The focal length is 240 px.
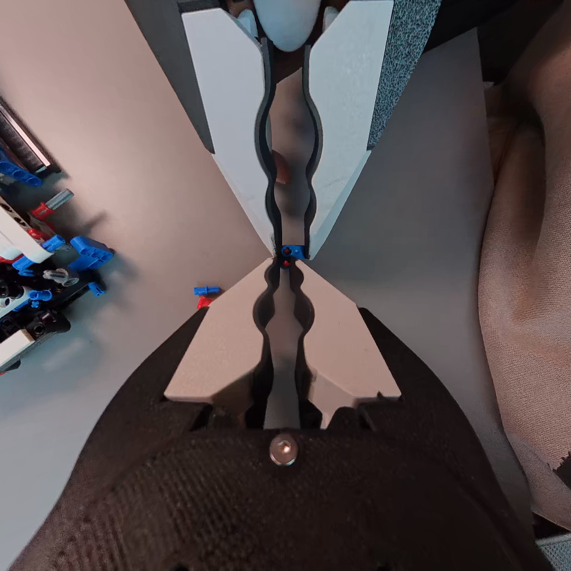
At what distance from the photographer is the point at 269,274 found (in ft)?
0.390

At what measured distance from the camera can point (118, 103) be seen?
0.160 metres

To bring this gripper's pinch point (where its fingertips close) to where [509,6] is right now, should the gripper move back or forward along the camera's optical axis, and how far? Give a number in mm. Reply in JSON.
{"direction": "forward", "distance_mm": 34}

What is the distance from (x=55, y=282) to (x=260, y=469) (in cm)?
15.4

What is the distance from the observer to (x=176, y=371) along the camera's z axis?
2.78 inches

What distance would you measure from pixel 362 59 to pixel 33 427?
0.793 feet

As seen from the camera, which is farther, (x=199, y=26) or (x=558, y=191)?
(x=558, y=191)

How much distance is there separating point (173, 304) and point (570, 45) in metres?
0.308

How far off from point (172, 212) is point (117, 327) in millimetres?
80

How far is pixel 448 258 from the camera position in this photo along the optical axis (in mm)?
169

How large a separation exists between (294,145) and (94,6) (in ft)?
0.546

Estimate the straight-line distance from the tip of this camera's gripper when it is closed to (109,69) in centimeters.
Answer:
17.8

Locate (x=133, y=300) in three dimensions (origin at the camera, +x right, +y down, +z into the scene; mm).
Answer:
(-95, 9, 151)

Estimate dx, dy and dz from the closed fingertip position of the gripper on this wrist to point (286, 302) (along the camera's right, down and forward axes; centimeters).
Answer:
(0.1, 2.6, 0.5)

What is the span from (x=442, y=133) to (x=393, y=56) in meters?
0.131

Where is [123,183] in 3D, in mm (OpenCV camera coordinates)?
(-106, -67, 156)

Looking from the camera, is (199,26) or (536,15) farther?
(536,15)

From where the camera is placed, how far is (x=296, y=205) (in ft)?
0.538

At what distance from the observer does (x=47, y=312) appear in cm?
13.2

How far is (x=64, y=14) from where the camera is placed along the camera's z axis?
0.532 ft

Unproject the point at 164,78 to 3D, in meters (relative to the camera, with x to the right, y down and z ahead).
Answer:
(-0.083, -0.142, 0.164)

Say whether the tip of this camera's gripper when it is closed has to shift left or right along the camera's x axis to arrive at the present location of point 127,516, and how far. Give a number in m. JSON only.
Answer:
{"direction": "left", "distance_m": 0.027}

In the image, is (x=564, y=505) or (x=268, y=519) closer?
(x=268, y=519)

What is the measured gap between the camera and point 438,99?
17.8 centimetres

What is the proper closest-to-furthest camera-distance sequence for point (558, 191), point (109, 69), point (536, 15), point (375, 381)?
point (375, 381)
point (558, 191)
point (109, 69)
point (536, 15)

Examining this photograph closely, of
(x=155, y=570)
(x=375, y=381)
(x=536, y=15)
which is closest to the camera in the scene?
(x=155, y=570)

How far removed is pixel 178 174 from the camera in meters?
0.160
